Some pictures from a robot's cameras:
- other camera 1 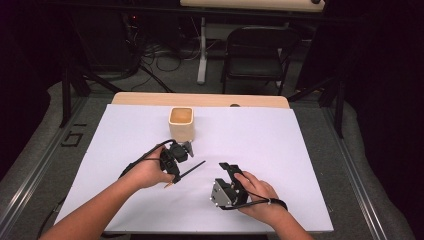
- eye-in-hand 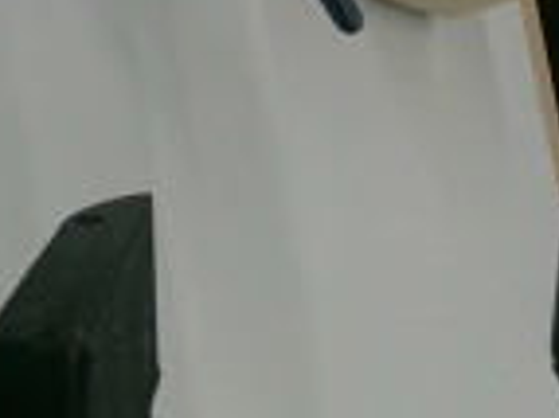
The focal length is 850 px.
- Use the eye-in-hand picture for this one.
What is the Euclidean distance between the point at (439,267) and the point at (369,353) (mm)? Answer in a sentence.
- That's roughly 63 mm.
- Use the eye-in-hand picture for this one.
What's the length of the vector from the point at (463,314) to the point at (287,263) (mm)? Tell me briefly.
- ~109 mm
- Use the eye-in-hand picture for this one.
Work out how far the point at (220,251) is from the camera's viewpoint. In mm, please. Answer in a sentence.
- The depth is 209 mm.
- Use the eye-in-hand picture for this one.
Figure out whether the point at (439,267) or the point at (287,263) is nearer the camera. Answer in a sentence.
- The point at (287,263) is closer to the camera.
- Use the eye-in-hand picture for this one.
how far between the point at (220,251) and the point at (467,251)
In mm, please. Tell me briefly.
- 147 mm
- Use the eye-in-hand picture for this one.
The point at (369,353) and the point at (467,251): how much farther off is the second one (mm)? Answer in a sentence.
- It's 72 mm farther away.
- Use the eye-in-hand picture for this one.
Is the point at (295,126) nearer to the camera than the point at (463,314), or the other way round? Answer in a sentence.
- The nearer one is the point at (295,126).
